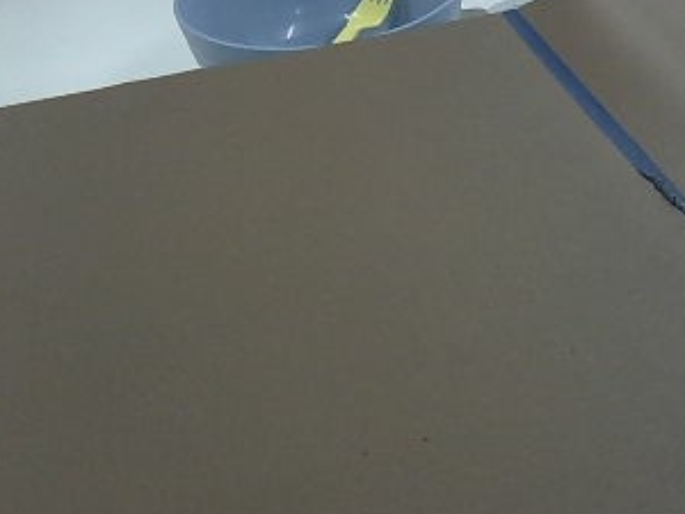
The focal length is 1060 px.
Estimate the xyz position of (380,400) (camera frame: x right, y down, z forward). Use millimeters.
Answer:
(14, 52, 385)

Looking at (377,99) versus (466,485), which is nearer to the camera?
(466,485)

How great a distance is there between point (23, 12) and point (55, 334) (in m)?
0.614

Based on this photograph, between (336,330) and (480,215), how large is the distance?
0.092 meters

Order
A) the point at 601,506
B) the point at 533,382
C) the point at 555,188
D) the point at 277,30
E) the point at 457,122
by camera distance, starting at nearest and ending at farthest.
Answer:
the point at 601,506
the point at 533,382
the point at 555,188
the point at 457,122
the point at 277,30

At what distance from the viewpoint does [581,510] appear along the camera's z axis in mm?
336

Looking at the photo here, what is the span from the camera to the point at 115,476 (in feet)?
1.223

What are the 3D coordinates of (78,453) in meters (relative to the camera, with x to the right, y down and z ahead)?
(-0.093, 0.069, 0.384)

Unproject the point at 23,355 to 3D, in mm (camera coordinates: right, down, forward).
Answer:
(-125, 39, 430)

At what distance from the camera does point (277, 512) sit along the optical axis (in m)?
0.351

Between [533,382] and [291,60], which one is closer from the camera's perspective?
[533,382]

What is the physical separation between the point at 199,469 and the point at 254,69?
295 mm

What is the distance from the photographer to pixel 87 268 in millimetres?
470

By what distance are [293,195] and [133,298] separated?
0.092 m

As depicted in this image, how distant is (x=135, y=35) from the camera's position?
2.970 feet

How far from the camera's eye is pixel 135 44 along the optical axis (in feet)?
2.930

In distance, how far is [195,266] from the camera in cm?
46.3

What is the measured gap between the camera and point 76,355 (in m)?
0.426

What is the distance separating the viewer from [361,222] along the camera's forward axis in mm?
474

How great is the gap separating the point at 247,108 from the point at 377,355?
212 mm

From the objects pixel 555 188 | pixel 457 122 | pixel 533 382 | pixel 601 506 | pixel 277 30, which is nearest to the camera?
pixel 601 506

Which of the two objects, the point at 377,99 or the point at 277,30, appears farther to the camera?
the point at 277,30

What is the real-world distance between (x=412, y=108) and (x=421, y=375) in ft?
0.650
